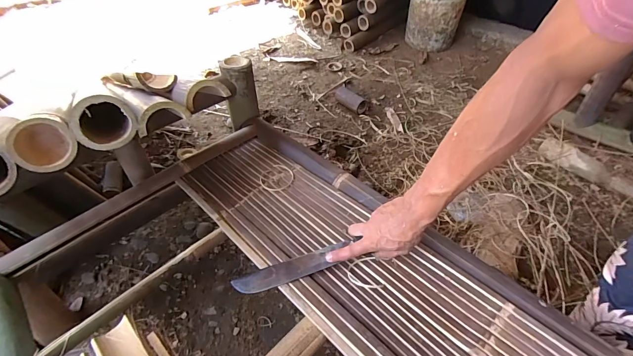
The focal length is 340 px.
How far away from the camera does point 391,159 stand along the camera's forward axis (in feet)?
4.13

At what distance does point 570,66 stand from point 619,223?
3.317 ft

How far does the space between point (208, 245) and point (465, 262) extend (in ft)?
1.52

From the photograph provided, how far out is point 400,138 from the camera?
4.400 feet

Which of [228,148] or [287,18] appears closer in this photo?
[228,148]

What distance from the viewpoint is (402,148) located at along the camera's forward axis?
4.260ft

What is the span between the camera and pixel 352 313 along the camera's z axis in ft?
1.67

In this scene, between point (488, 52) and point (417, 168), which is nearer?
point (417, 168)

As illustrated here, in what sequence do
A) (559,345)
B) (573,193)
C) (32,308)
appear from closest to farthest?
1. (559,345)
2. (32,308)
3. (573,193)

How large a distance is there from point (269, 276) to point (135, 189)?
374mm

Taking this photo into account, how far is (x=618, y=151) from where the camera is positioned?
1.17 m

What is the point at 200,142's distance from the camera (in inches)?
52.69

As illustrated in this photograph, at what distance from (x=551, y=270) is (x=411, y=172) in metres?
0.49

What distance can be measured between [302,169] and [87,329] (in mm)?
479

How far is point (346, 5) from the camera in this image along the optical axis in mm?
1789

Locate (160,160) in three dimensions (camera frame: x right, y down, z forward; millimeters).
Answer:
(-589, -67, 1272)

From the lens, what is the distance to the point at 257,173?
2.477 ft

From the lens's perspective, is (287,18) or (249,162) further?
(287,18)

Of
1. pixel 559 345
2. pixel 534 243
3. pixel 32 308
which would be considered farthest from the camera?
pixel 534 243

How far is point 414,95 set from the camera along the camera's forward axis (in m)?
1.56

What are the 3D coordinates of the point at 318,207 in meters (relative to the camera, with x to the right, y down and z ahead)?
(0.003, 0.060, 0.673)

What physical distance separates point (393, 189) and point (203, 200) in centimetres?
66.6

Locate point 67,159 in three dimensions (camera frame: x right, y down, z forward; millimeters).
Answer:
(-319, -23, 430)
